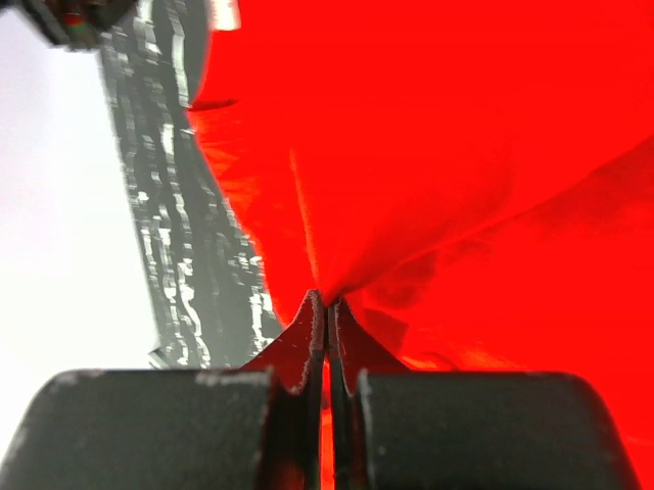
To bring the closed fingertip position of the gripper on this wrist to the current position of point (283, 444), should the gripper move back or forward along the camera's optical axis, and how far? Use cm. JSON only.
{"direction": "back", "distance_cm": 10.4}

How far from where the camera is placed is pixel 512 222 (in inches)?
6.57

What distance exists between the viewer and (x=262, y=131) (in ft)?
0.809

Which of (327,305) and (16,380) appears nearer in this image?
(327,305)

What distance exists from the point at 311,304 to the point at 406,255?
66 mm

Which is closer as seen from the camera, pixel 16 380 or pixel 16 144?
pixel 16 144

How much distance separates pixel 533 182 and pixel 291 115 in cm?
12.9

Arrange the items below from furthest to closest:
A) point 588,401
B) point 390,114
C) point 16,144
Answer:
point 16,144 > point 390,114 > point 588,401

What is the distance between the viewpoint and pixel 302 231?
0.835 ft

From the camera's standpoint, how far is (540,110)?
0.480 ft

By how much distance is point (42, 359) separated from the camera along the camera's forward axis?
0.477m

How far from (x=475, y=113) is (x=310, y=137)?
85mm

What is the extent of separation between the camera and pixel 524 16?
13.9 cm

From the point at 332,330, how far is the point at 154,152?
0.323 m

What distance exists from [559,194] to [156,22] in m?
0.298

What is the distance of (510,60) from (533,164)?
0.040m

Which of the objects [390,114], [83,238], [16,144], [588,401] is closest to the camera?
[588,401]

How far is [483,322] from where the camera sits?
0.184m

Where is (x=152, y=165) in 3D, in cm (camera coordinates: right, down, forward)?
(-16.8, -7.9, 37.5)

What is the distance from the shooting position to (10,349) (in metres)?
0.448

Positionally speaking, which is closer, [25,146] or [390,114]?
[390,114]

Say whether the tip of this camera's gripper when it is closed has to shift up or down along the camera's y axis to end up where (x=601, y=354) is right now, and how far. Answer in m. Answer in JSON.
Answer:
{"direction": "down", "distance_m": 0.023}

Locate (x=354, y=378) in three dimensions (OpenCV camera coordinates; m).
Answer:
(0.004, 0.023, 0.072)

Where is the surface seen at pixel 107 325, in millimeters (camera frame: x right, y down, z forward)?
(-292, 99, 519)

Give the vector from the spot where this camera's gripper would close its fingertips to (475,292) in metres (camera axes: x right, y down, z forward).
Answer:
(0.068, 0.000, 0.035)

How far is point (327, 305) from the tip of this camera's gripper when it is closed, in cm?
2.0

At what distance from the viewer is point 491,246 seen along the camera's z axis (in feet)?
0.575
